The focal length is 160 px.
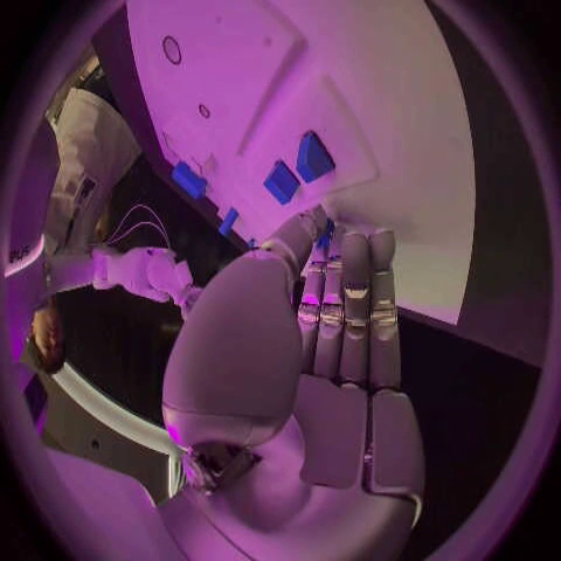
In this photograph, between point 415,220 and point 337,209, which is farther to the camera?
point 337,209

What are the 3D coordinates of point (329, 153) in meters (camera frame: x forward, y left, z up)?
(0.081, -0.028, 0.060)

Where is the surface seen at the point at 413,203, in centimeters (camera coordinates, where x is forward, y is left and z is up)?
(7.4, -8.2, 3.8)

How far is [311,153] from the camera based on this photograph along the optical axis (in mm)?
76

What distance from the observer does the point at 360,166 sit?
0.08m

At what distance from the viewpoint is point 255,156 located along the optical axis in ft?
0.41

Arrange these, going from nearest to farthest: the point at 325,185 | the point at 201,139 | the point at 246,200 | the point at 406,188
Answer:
the point at 406,188 → the point at 325,185 → the point at 201,139 → the point at 246,200

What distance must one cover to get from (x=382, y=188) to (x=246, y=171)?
13.4 cm

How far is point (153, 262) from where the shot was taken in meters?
0.32

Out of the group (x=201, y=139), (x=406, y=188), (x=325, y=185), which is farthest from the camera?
(x=201, y=139)

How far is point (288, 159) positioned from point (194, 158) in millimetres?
130

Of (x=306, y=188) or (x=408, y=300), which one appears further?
(x=408, y=300)

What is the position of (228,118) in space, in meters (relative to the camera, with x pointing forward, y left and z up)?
(0.094, 0.042, 0.100)

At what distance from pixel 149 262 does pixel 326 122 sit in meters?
0.44

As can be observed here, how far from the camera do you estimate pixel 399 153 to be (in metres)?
0.06

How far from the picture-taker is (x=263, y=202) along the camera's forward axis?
0.19 meters

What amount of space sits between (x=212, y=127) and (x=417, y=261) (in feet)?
0.68

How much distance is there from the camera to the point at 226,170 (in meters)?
0.17

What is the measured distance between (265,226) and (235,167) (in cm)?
9.8

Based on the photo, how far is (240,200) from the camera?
8.87 inches

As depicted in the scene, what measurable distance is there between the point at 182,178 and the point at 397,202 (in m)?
0.30

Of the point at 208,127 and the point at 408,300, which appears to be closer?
the point at 208,127

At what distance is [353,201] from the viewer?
0.11 metres
